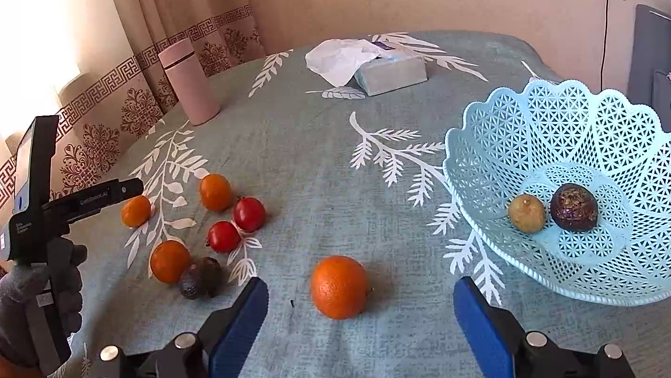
What does the orange at (338,279) measure across?
(a) 7 cm (b) 3 cm (c) 2 cm (d) 1 cm
=> b
Which is closest to the camera between the light blue lattice basket at (549,135) and the brownish fruit at (525,210)?
(a) the brownish fruit (b) the light blue lattice basket
=> a
